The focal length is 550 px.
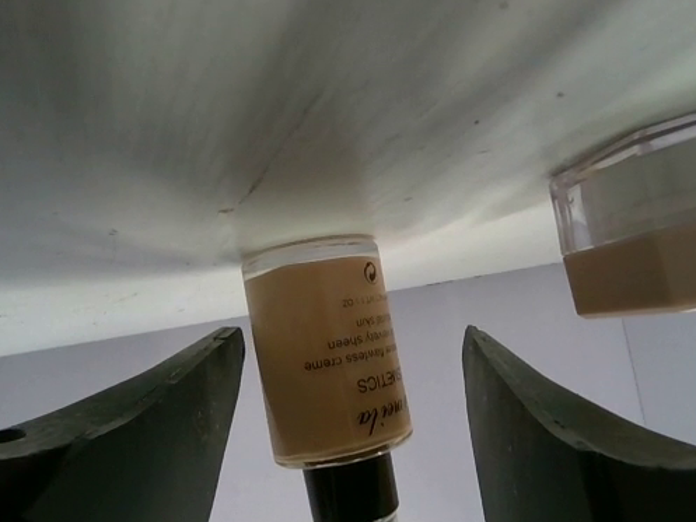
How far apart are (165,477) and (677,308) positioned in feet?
0.290

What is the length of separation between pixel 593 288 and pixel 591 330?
1.942 ft

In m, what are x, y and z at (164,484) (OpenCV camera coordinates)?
(-0.031, 0.038, 0.093)

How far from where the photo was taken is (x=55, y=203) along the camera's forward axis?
6.7 cm

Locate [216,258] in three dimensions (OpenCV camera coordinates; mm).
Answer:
(-31, -1, 133)

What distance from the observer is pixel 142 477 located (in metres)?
0.084

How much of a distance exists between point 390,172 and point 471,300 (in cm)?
51.5

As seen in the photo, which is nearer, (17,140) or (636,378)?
(17,140)

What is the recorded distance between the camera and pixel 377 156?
70 mm

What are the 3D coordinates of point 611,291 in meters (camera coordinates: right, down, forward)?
(0.048, 0.006, 0.096)

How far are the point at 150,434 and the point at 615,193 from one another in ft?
0.282

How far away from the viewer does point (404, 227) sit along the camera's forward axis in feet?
0.444

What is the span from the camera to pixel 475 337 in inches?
5.16

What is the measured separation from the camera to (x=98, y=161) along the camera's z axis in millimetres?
56

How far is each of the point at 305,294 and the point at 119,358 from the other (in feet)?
1.195

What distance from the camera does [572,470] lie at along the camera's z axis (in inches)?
2.60

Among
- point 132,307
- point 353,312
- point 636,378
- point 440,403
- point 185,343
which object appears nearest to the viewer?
point 353,312

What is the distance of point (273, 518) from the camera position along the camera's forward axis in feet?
1.552

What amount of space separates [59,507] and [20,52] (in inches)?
2.00

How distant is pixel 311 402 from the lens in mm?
126

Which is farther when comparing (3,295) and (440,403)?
(440,403)

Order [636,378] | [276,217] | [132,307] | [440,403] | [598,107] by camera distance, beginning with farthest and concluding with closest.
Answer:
[636,378], [440,403], [132,307], [276,217], [598,107]

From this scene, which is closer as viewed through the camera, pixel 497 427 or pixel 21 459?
pixel 21 459
